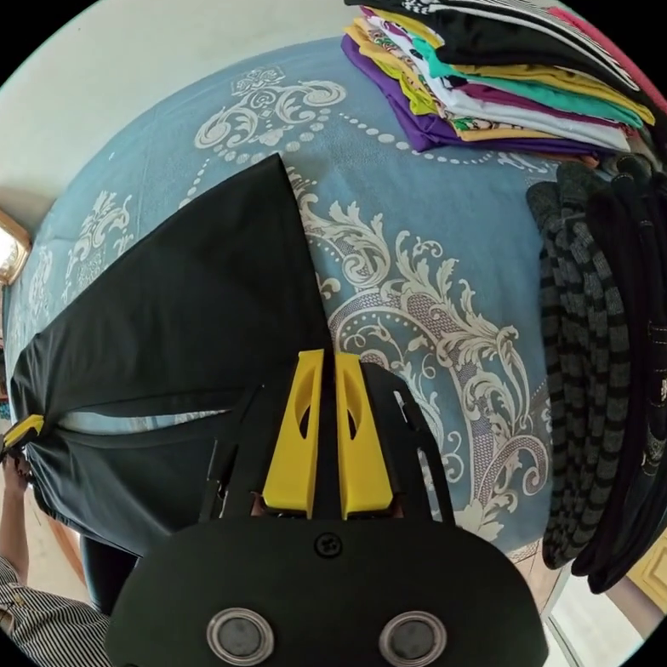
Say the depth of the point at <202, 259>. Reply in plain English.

Somewhere near 0.209 meters.

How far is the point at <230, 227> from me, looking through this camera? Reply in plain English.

0.212 meters or so.

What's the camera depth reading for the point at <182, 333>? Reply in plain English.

The depth is 0.200 meters.

